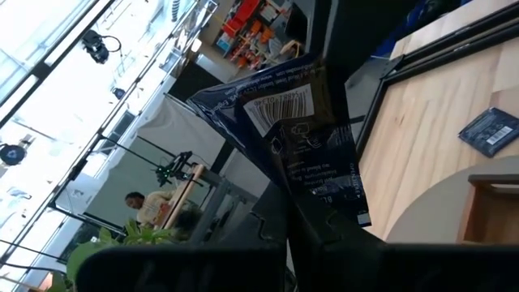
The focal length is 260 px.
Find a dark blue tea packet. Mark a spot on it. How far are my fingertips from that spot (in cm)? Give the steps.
Where the fingertips would meet: pixel (285, 194), depth ~ 11.0 cm
Dark blue tea packet: pixel (276, 112), depth ~ 9.3 cm
Forward = object depth - fingertip depth = 9.3 - 11.0 = -1.7 cm
Right of the fingertips ~ -0.5 cm
Down from the fingertips ~ -3.2 cm
Total distance = sqrt(forward**2 + right**2 + down**2) = sqrt((-1.7)**2 + (-0.5)**2 + (-3.2)**2) = 3.7 cm
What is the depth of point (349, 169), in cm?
10.4
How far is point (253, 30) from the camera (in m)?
2.774
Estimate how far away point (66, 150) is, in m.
3.587
